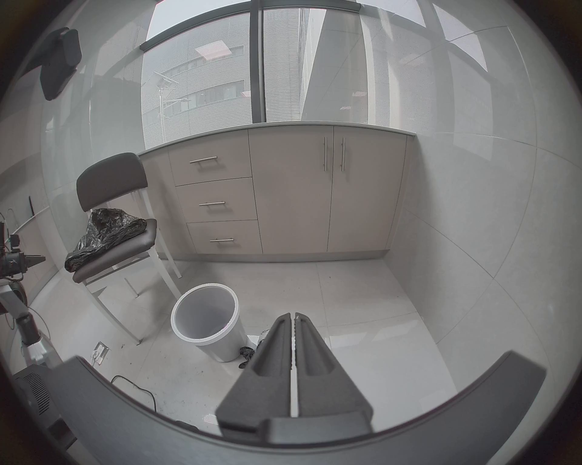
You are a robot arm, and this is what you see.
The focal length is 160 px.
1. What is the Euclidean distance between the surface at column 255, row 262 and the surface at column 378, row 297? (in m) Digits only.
0.776
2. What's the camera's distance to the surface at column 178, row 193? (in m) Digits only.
0.737
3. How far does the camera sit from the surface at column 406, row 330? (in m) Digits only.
0.539
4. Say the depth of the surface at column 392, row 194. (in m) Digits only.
0.724
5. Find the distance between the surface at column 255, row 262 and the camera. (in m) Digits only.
1.030
